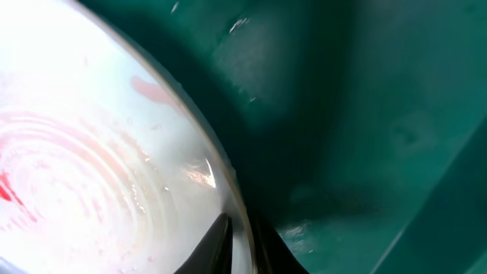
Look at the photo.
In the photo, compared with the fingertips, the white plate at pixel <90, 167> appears higher.
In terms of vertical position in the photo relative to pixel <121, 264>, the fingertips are further up.
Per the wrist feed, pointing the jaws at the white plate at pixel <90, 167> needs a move up.
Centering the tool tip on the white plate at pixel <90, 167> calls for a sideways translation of 6.1 cm to the left.
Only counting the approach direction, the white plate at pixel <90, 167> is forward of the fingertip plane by 1.3 cm.
